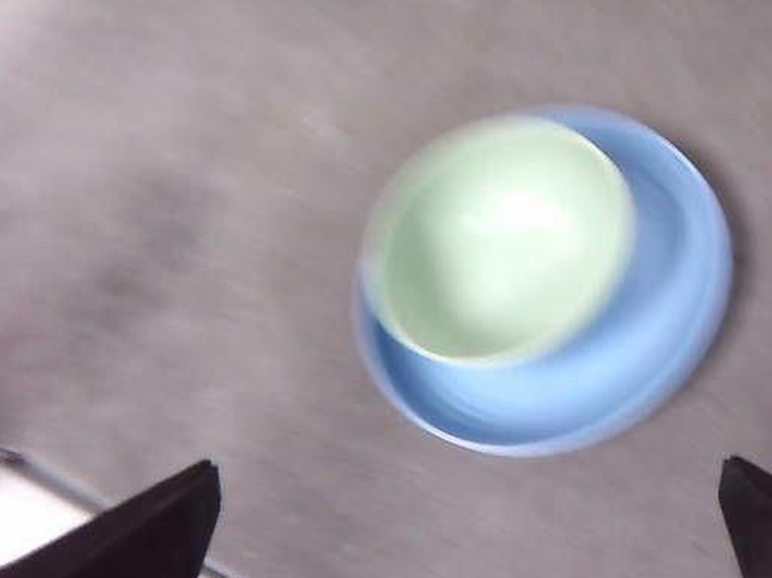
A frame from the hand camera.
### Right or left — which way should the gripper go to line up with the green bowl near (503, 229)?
Right

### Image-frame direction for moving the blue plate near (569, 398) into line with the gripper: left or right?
Left

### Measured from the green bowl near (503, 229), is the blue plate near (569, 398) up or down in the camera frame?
Down

